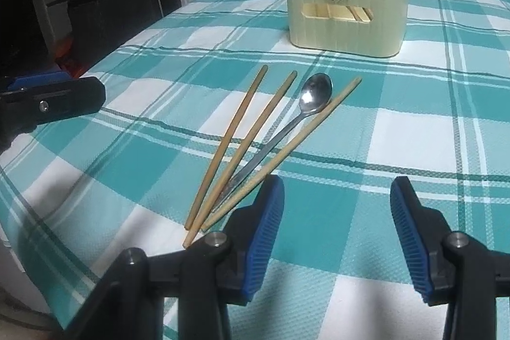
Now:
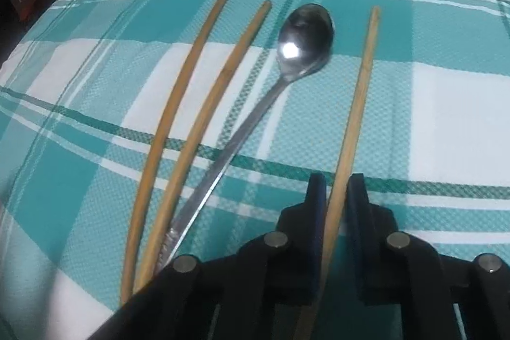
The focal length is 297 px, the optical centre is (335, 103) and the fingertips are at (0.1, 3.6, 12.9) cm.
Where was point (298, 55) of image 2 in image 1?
[311, 101]
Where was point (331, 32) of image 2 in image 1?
[331, 89]
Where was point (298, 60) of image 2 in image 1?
[311, 104]
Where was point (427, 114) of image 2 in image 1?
[382, 133]
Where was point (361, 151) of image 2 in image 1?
[340, 148]
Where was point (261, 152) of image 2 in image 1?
[287, 146]
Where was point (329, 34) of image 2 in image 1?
[329, 90]
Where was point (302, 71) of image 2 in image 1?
[313, 110]
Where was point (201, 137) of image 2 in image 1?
[253, 138]
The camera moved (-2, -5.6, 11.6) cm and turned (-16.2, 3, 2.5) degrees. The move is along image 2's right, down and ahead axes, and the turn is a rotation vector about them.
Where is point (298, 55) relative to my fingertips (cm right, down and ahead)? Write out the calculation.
In image 1: (311, 101)
Lens distortion: small
Corrected for the turn = (311, 101) rotated by (16.2, -3, -2.5) degrees = (292, 16)
Disparity in y = 16 - 55 = -39 px
Pixels from centre = 16 - 103 = -87 px
Depth = (focal length * move down - pixels from centre * move ahead) / disparity = (297 * (-5.6) - (-87) * 11.6) / (-39) = (-1663.2 - (-1009.2)) / (-39) = -654 / (-39) = 16.8 cm
Right of the camera = (x - centre x) * depth / focal length = (298 - 335) * 16.8 / 297 = -2.1 cm
Down from the camera = (y - centre y) * depth / focal length = (55 - 103) * 16.8 / 297 = -2.7 cm
Offset = (right, down, depth) - fingertips = (-2.1, -2.7, 16.8) - (0.1, 3.6, 12.9) = (-2.2, -6.3, 3.9) cm
Between the fingers? no
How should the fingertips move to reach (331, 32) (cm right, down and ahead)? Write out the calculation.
In image 1: (331, 89)
Lens distortion: small
Corrected for the turn = (331, 89) rotated by (16.2, -3, -2.5) degrees = (312, 2)
Disparity in y = 2 - 32 = -30 px
Pixels from centre = 2 - 103 = -101 px
Depth = (focal length * move down - pixels from centre * move ahead) / disparity = (297 * (-5.6) - (-101) * 11.6) / (-30) = (-1663.2 - (-1171.6)) / (-30) = -491.6 / (-30) = 16.4 cm
Right of the camera = (x - centre x) * depth / focal length = (331 - 335) * 16.4 / 297 = -0.2 cm
Down from the camera = (y - centre y) * depth / focal length = (32 - 103) * 16.4 / 297 = -3.9 cm
Offset = (right, down, depth) - fingertips = (-0.2, -3.9, 16.4) - (0.1, 3.6, 12.9) = (-0.3, -7.5, 3.5) cm
Between the fingers? no
